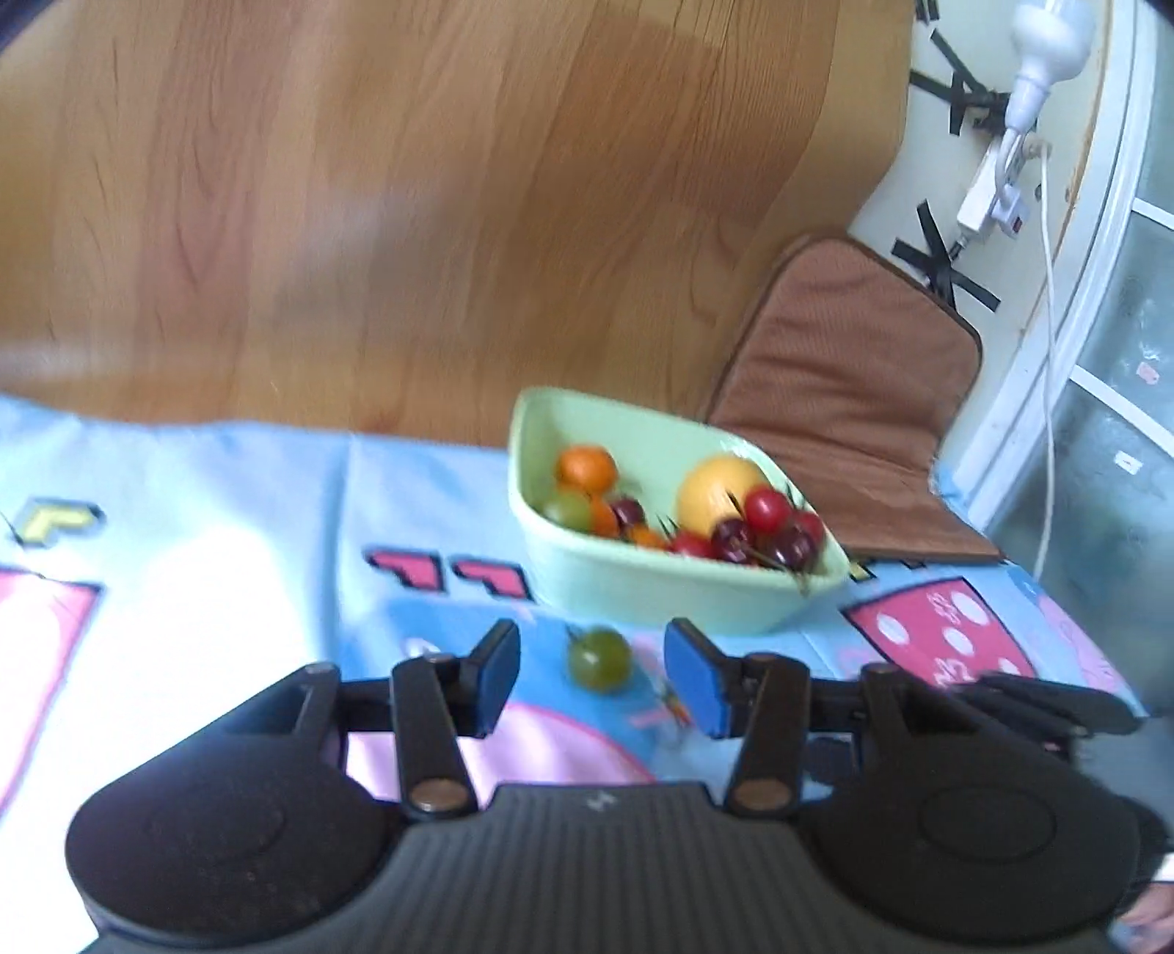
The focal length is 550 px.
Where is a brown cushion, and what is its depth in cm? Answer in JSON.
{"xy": [850, 376], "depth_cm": 47.3}
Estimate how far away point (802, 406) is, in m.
0.480
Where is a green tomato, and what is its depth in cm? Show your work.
Pixel: (596, 654)
Edge pixels: (600, 627), (600, 692)
Span in the image = 692 − 627 = 65 px
Actual span ≈ 2.6 cm
Distance from the camera = focal length × actual span / span in the image = 550 × 2.6 / 65 = 22.0 cm
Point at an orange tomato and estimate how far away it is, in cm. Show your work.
Pixel: (585, 465)
Edge pixels: (559, 456), (617, 479)
Span in the image = √((617 − 559)² + (479 − 456)²) = 62 px
Actual span ≈ 3.7 cm
Distance from the camera = focal length × actual span / span in the image = 550 × 3.7 / 62 = 32.8 cm
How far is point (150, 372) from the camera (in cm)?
27.3
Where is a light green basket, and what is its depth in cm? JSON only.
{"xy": [588, 577], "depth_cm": 22.9}
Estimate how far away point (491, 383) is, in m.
0.390
